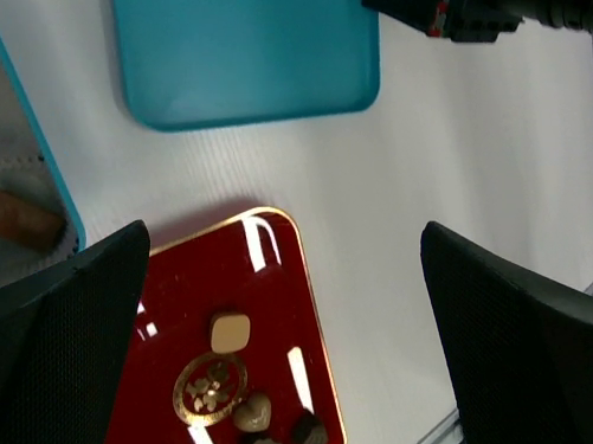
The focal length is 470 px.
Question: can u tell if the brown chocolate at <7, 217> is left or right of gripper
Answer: Left.

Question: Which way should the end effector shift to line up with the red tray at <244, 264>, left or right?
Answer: Left.

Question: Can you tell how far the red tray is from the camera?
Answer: Around 33 centimeters.

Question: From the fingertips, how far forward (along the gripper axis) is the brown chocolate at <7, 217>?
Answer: Around 6 centimeters.

